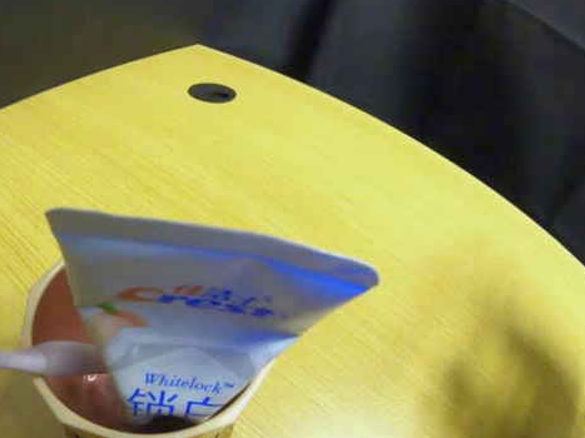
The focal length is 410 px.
(1) Quick one: depth of the spot at pixel (402, 177)? Measure in centimeters.
Solution: 50.8 cm
(2) Please give distance of the spot at pixel (119, 319) from the spot at pixel (306, 383). Measure in centimeters.
Solution: 23.7 cm
(3) Under 40 cm from the camera, the spot at pixel (302, 404)?
Solution: yes
